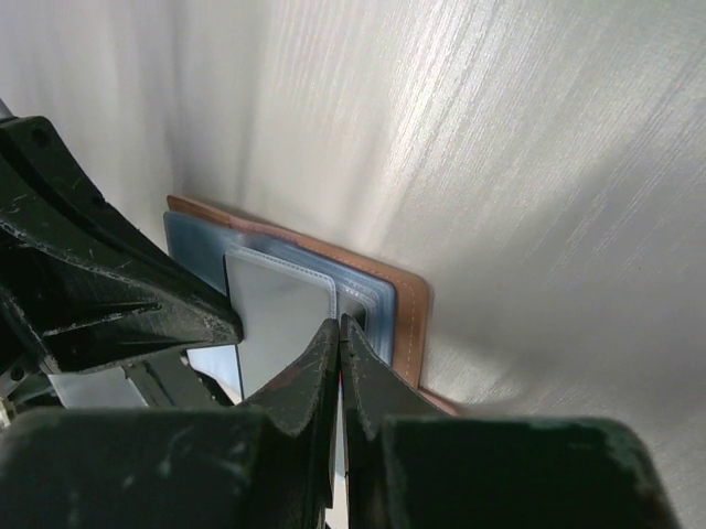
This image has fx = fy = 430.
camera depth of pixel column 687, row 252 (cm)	8
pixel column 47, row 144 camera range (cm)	18
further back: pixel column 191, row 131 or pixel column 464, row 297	pixel column 191, row 131
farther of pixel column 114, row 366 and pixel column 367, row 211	pixel column 114, row 366
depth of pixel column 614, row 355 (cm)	10
